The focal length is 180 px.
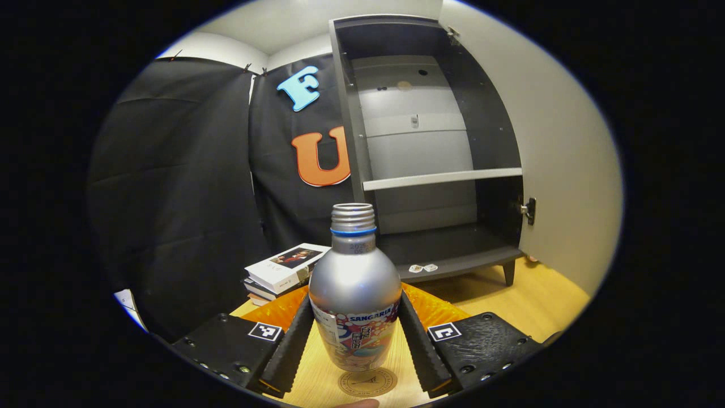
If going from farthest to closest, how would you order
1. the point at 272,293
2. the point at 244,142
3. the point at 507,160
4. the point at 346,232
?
1. the point at 244,142
2. the point at 272,293
3. the point at 507,160
4. the point at 346,232

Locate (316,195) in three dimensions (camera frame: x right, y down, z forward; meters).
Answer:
(-0.189, -0.052, 0.759)

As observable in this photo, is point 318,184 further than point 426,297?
Yes

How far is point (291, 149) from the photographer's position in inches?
30.32

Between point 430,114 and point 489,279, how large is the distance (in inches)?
23.79

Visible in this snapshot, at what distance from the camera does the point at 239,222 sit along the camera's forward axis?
71.0 centimetres

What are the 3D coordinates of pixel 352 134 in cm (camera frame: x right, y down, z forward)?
(-1.3, -13.4, 27.7)

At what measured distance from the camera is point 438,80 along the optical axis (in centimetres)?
47.4

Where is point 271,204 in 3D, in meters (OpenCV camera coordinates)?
(-0.438, -0.013, 0.811)

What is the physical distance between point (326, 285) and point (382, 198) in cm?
46.9

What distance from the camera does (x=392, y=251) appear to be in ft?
1.416

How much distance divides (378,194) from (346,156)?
29.1cm

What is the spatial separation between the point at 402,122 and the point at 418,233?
403 mm

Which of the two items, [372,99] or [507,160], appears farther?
[372,99]

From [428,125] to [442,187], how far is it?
23.5cm

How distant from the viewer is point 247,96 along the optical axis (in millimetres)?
692

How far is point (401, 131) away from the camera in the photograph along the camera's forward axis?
1.716ft

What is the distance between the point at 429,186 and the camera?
0.519 meters

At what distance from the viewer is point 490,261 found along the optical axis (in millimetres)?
281

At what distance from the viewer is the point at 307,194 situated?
766mm

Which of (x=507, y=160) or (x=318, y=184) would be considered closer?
(x=507, y=160)

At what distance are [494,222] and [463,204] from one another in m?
0.133

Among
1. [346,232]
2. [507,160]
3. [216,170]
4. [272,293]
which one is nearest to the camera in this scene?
[346,232]
